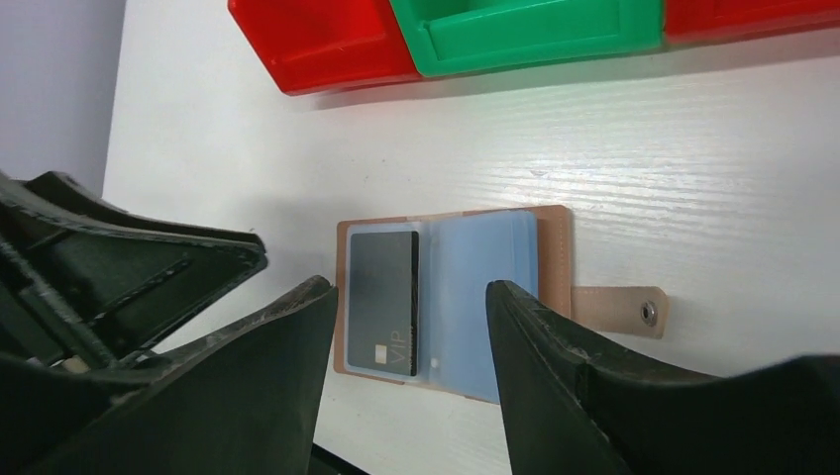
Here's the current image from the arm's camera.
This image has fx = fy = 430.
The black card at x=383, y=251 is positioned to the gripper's left.
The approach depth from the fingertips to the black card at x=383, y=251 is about 0.084 m.
